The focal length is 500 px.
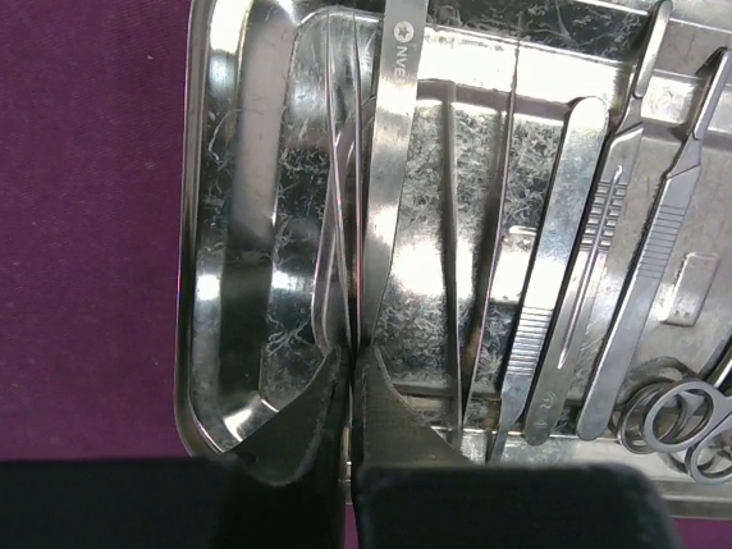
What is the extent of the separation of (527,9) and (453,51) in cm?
2.1

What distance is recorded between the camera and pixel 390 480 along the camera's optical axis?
3.3 centimetres

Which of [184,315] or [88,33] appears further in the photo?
[184,315]

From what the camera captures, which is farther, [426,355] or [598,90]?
[426,355]

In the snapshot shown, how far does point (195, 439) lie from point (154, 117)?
94mm

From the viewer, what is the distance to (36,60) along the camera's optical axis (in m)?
0.121

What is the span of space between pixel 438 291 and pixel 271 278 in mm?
49

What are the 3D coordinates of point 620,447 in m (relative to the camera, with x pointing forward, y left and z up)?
(0.175, -0.091, -0.062)

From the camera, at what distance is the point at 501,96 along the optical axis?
0.131 meters

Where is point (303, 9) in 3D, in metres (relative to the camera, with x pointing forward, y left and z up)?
(0.118, 0.015, 0.063)

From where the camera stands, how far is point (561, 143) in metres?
0.136

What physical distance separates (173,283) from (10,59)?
66 mm

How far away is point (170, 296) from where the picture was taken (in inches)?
5.64

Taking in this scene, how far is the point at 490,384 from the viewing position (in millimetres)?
161

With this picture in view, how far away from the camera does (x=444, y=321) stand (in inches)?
6.02

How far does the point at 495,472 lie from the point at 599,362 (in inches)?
5.78

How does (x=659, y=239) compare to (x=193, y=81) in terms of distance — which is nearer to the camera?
(x=193, y=81)

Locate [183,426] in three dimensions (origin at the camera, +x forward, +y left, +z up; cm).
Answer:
(15.2, 5.5, -4.6)

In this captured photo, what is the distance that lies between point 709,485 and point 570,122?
0.150 metres

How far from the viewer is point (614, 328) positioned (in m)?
0.158

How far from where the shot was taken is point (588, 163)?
5.47 inches
